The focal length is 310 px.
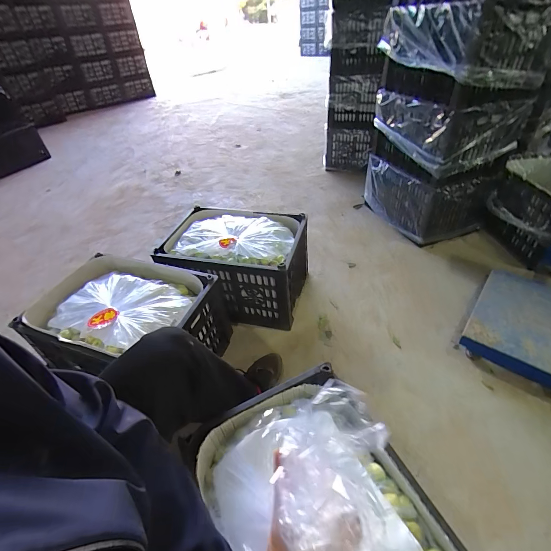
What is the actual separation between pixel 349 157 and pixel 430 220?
0.88m

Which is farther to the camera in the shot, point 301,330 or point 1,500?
point 301,330

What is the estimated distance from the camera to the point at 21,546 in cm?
15.3

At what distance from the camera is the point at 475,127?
1102mm

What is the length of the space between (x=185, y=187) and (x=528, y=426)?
2.17 meters

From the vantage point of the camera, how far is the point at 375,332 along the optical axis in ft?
3.57

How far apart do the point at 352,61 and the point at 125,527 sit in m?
1.98

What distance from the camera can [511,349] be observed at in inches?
34.76

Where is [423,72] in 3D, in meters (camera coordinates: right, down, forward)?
(0.554, -0.760, 1.148)

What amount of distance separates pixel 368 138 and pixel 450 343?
1.37m

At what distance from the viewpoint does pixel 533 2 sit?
88.9cm

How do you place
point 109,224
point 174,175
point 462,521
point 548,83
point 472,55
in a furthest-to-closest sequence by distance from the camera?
point 174,175, point 109,224, point 548,83, point 472,55, point 462,521

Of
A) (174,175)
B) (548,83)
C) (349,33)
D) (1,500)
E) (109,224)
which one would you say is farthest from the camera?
(174,175)

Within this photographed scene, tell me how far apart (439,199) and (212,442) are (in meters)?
1.21

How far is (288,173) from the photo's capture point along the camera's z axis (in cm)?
220.1

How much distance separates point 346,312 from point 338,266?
285 mm

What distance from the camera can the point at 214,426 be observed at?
61.0 centimetres

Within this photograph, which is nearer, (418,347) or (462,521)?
(462,521)

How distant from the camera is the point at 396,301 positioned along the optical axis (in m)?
1.16

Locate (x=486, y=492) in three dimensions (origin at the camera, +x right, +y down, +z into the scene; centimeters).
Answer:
(49.7, 51.1, 72.2)

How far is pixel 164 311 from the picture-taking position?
858 millimetres

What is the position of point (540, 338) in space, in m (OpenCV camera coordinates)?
(0.776, 0.185, 0.898)
